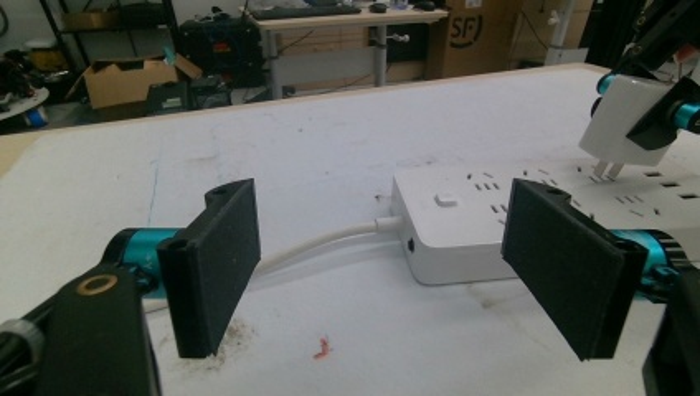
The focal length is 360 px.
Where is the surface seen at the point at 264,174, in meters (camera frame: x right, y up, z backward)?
(-0.076, 0.022, -0.321)

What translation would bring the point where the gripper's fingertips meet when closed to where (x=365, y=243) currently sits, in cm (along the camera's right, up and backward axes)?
(0.1, -2.3, -12.8)

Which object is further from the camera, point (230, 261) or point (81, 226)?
point (81, 226)

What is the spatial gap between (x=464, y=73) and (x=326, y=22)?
5.072 ft

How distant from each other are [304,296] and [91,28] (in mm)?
3104

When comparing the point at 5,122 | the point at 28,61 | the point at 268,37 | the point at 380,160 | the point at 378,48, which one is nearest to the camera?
the point at 380,160

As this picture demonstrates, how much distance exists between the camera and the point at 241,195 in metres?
0.09

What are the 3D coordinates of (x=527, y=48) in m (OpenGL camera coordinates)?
(1.317, 1.113, -2.649)

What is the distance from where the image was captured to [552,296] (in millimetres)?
86

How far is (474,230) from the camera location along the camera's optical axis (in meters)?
0.20

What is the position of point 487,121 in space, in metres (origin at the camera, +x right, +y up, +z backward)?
(0.159, 0.089, -0.414)

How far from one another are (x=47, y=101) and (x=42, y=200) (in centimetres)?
294.2

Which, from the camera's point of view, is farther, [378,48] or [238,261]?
[378,48]

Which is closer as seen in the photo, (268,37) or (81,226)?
(81,226)

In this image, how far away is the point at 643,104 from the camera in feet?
0.69

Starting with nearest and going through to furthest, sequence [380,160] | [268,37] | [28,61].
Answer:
[380,160] < [268,37] < [28,61]

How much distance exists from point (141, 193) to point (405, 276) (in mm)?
227

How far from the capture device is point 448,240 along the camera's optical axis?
198 millimetres

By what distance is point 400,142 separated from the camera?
0.37 meters

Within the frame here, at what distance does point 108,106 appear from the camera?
2.12 metres

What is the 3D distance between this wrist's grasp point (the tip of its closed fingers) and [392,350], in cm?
9.2

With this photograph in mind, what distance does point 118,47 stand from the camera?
2.65m

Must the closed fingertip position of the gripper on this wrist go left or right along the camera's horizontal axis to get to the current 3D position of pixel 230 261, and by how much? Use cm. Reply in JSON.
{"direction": "left", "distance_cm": 3.7}

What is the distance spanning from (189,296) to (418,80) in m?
2.91

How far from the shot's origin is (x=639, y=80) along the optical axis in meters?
0.22

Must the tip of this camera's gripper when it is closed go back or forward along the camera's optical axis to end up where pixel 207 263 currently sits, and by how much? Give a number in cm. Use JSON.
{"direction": "back", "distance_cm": 4.3}

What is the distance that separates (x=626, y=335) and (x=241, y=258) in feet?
0.65
